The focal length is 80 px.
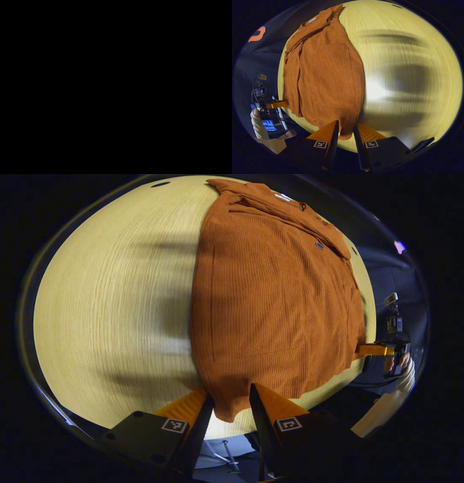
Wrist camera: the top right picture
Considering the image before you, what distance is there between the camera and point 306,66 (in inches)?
7.66

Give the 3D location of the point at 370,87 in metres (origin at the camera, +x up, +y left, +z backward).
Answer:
(-0.001, -0.036, -0.122)

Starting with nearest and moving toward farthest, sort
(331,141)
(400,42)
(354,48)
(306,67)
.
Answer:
(331,141) < (400,42) < (354,48) < (306,67)

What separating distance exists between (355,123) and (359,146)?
0.204 ft

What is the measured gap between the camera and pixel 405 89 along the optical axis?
0.307ft

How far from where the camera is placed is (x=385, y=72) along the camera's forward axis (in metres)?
0.110

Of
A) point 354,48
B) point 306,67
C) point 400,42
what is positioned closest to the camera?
point 400,42

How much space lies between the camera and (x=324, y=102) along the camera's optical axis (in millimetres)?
156

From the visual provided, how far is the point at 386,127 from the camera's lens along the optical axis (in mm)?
106

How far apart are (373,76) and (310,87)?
153mm

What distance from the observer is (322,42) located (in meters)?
0.163

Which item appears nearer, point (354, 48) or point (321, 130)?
point (321, 130)

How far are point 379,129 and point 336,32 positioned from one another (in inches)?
10.12

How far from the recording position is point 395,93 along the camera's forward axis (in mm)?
102

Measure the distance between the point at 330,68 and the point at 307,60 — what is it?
0.103 meters

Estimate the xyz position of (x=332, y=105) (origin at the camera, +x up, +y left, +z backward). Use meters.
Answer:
(-0.040, 0.030, -0.146)

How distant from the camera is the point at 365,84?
0.125 meters

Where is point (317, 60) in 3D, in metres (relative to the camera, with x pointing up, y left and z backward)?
(0.073, 0.073, -0.171)

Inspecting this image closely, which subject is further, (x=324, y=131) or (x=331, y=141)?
(x=324, y=131)

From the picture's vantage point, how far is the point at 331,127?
106mm

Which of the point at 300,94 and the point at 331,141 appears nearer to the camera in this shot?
the point at 331,141

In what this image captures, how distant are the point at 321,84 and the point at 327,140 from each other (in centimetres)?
12.7
